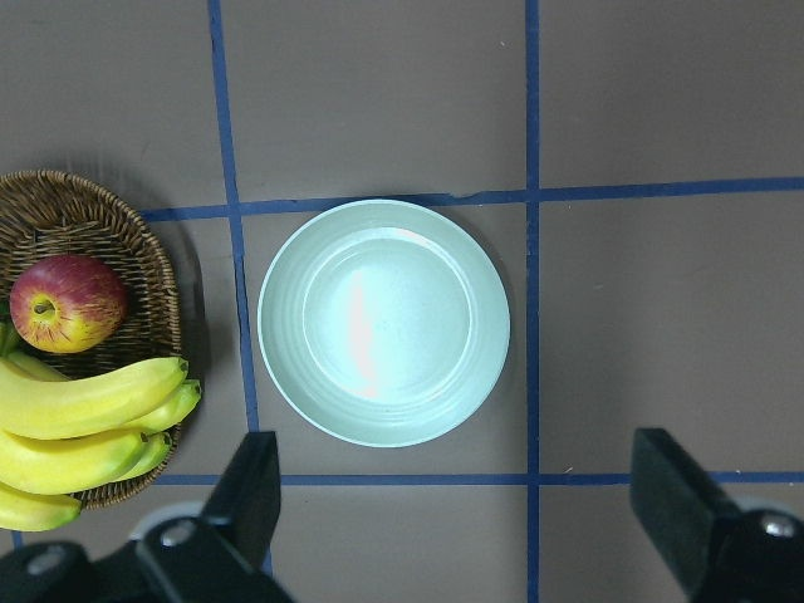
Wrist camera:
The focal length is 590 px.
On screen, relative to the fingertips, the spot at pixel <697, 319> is higher.
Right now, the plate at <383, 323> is 317 mm from the gripper tips.
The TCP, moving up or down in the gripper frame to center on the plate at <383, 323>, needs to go 45 mm down.
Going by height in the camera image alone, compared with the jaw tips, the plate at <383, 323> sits higher.
